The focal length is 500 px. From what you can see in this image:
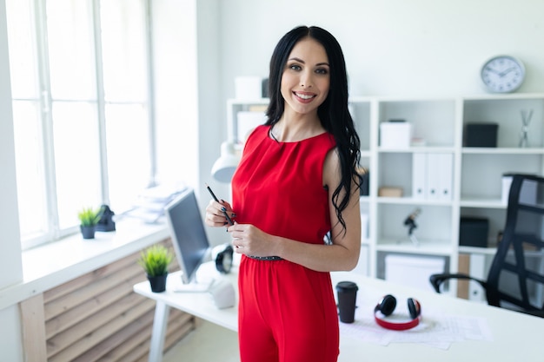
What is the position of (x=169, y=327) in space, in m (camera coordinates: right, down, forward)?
(-0.64, 0.92, 3.12)

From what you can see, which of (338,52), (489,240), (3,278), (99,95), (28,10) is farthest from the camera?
(489,240)

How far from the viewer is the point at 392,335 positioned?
70.8 inches

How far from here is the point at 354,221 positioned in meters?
1.43

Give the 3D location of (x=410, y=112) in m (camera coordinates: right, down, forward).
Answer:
(0.99, -0.49, 3.55)

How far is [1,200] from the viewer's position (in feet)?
6.31

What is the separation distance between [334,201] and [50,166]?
1.76 meters

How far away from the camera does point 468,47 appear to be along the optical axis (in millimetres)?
3354

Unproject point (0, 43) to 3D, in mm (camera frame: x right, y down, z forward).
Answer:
(-1037, -524, 1902)

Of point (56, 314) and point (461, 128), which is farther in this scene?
point (461, 128)

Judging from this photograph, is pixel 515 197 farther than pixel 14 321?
Yes

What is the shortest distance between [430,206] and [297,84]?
247 centimetres

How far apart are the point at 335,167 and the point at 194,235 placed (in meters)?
1.02

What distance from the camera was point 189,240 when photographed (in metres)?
2.17

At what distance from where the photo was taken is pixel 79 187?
2.85m

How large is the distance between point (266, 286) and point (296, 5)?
271 cm

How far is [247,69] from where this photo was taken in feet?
12.5

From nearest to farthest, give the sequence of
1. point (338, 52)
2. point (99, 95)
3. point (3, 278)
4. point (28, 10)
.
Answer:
point (338, 52)
point (3, 278)
point (28, 10)
point (99, 95)

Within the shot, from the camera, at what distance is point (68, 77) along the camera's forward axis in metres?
2.71

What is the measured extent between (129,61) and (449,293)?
265 cm

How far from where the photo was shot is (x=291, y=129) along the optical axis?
1522 millimetres

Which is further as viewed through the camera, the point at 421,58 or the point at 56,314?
the point at 421,58

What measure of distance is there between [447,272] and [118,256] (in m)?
2.25
